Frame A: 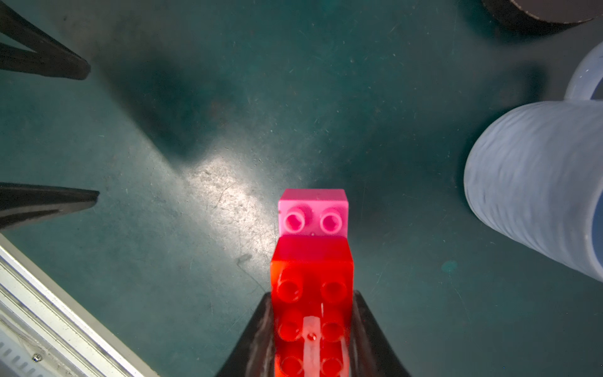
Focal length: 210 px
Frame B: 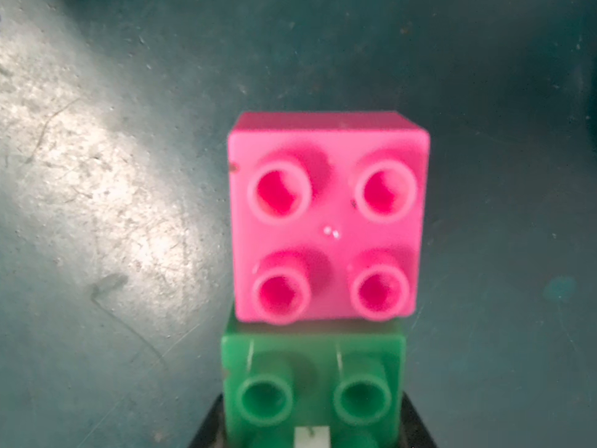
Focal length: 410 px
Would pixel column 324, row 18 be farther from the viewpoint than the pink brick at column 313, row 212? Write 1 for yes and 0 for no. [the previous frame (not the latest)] 1
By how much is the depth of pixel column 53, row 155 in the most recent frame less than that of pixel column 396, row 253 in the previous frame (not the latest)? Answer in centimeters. 3.1 cm
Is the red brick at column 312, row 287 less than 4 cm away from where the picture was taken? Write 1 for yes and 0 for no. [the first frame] 0
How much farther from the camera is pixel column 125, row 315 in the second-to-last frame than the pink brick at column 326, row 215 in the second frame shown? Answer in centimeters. 16.7 cm
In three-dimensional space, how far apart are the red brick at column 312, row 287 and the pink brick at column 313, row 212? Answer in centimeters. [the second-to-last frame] 2.8 cm
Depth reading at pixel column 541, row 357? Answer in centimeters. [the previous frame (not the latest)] 20.9 cm
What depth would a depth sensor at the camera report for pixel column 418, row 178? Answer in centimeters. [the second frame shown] 6.6 cm
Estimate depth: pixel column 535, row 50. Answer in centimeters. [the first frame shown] 14.7 cm
